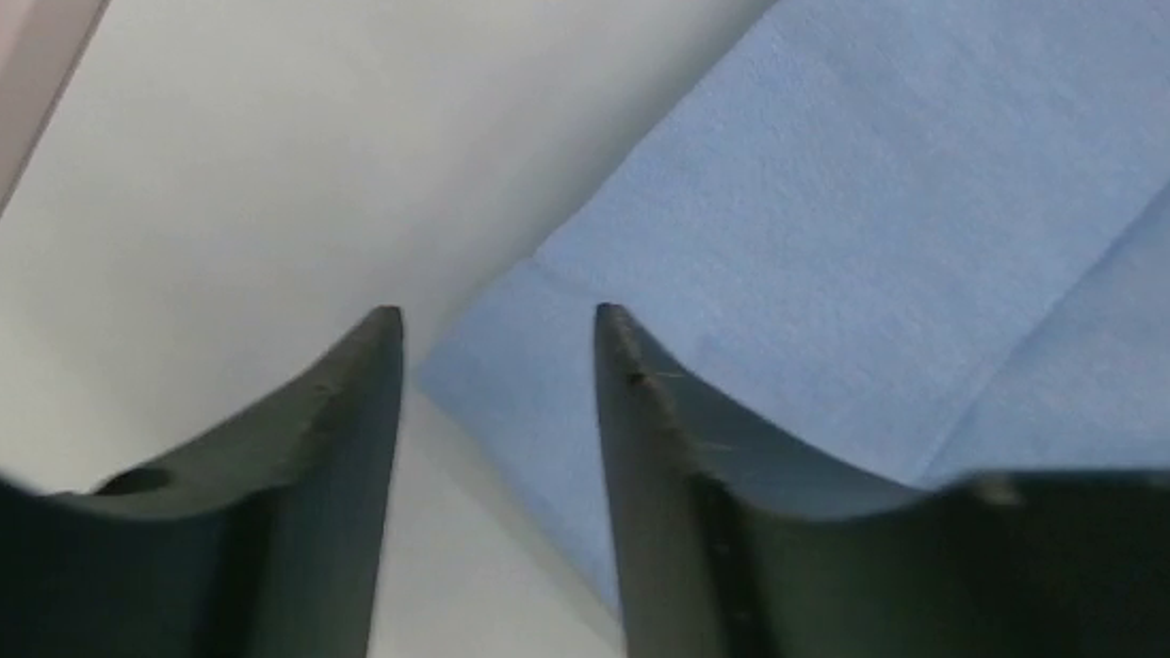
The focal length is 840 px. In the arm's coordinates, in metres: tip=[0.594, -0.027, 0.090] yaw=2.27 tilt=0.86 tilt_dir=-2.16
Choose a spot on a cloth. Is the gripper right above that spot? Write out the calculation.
Cloth: pixel (898, 228)
Where the gripper would land: (580, 283)
Gap right in the picture ≈ 0.075 m
Gap up in the picture ≈ 0.015 m
Picture right, in the arm's axes = (cos(yaw), sin(yaw)) = (cos(2.27), sin(2.27)) = (-0.644, 0.765)
Picture up, in the arm's axes = (-sin(yaw), cos(yaw)) = (-0.765, -0.644)
Move = gap right * picture right + gap up * picture up = 0.075 * (-0.644, 0.765) + 0.015 * (-0.765, -0.644) = (-0.060, 0.048) m
Goal = tip + move = (0.594, -0.027) + (-0.060, 0.048) = (0.534, 0.021) m
Distance to move = sqrt((-0.060)^2 + 0.048^2) = 0.077 m
Lined up (within 0.02 m)? 0.077 >= 0.02, so no
